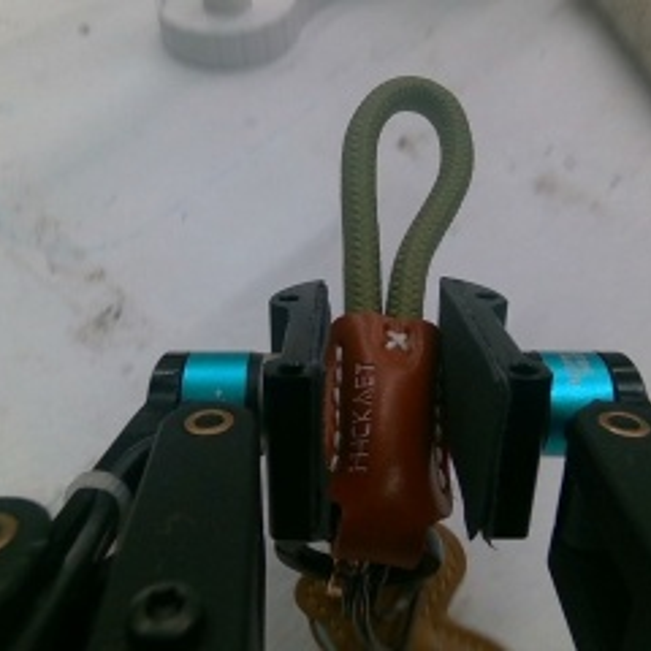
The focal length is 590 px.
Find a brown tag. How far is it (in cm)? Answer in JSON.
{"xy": [383, 446], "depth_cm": 9.3}
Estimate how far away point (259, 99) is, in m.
0.23
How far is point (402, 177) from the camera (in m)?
0.20
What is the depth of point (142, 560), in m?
0.05
